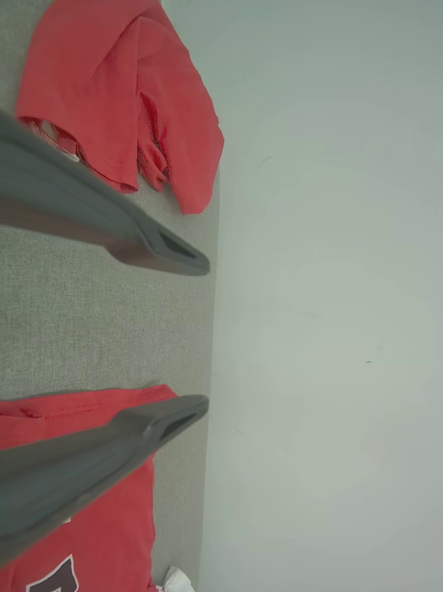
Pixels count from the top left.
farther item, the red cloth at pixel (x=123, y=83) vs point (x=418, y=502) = Point (x=418, y=502)
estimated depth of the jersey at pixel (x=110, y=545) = 27.1 cm
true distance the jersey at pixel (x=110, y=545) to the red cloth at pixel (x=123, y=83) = 42.5 cm
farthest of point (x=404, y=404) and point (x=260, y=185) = Point (x=260, y=185)
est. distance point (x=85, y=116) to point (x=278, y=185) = 46.8 cm
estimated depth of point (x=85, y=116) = 24.2 cm
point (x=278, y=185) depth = 64.3 cm
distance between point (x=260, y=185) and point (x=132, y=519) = 62.0 cm
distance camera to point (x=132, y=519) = 29.6 cm
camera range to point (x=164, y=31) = 31.5 cm
